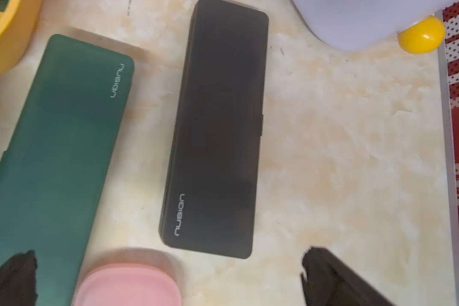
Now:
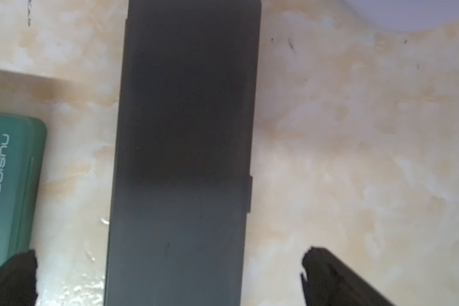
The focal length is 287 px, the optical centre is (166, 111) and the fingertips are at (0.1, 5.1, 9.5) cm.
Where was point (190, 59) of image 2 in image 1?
[229, 42]
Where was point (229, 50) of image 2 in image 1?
[252, 41]
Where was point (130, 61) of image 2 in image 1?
[195, 37]
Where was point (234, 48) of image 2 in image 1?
[254, 40]
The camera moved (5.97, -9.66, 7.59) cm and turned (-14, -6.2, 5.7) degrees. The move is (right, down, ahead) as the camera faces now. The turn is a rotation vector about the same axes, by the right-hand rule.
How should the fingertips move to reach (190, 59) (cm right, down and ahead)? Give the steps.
Same point in image 1: (229, 42)
Lens distortion: small
With the camera's turn undone = (229, 42) rotated by (14, 6.2, -5.7) degrees = (259, -51)
Disparity in y = -51 - 59 = -110 px
Pixels from centre = -51 - 111 = -162 px
Depth = (focal length · move down - pixels from centre · move ahead) / disparity = (287 · (-9.66) - (-162) · 7.59) / (-110) = (-2772.42 - (-1229.58)) / (-110) = -1542.84 / (-110) = 14.0 cm
Right of the camera ≈ 1.1 cm
Down from the camera ≈ -2.4 cm
Offset = (right, down, depth) - fingertips = (1.1, -2.4, 14.0) - (0.1, 5.1, 9.5) = (1.0, -7.5, 4.5) cm
Between the fingers? no
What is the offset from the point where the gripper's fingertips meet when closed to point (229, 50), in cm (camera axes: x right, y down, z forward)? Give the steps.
Same point in image 1: (252, 41)
Lens distortion: small
With the camera's turn undone = (252, 41) rotated by (14, 6.2, -5.7) degrees = (286, -56)
Disparity in y = -56 - 50 = -106 px
Pixels from centre = -56 - 111 = -167 px
Depth = (focal length · move down - pixels from centre · move ahead) / disparity = (287 · (-9.66) - (-167) · 7.59) / (-106) = (-2772.42 - (-1267.53)) / (-106) = -1504.89 / (-106) = 14.2 cm
Right of the camera ≈ 3.1 cm
Down from the camera ≈ -2.8 cm
Offset = (right, down, depth) - fingertips = (3.1, -2.8, 14.2) - (0.1, 5.1, 9.5) = (3.0, -7.9, 4.7) cm
Between the fingers? no
